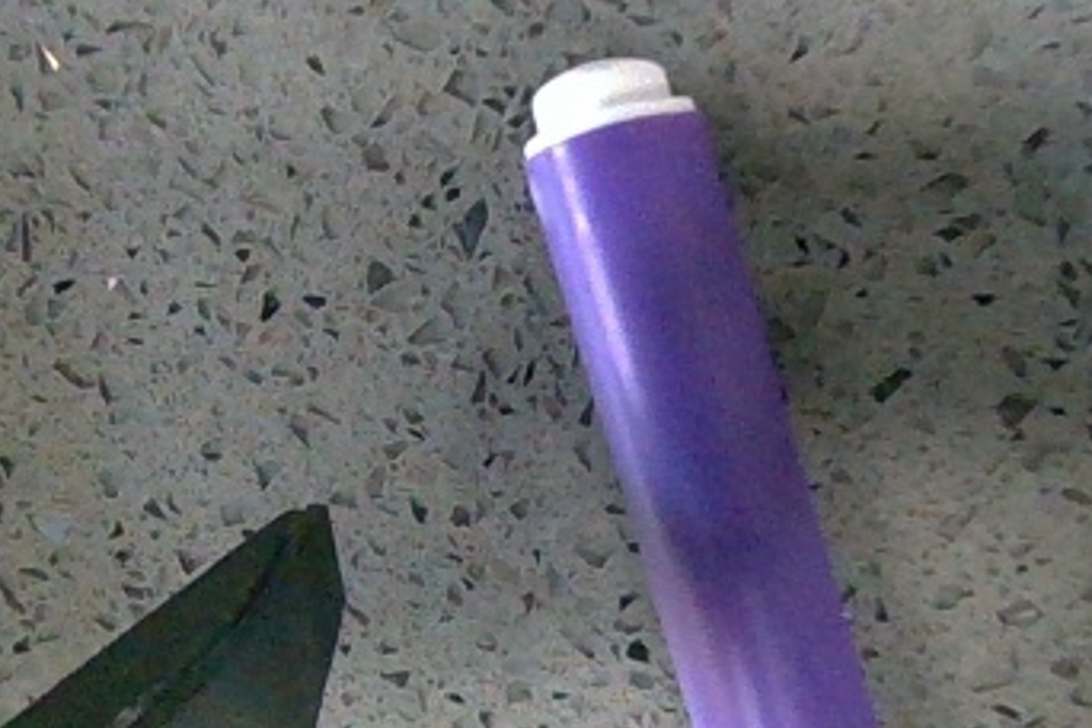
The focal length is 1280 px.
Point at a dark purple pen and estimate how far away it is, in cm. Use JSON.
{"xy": [624, 161], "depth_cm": 10.0}
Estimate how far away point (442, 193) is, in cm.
11.5
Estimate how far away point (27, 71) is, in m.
0.118
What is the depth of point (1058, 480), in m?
0.112
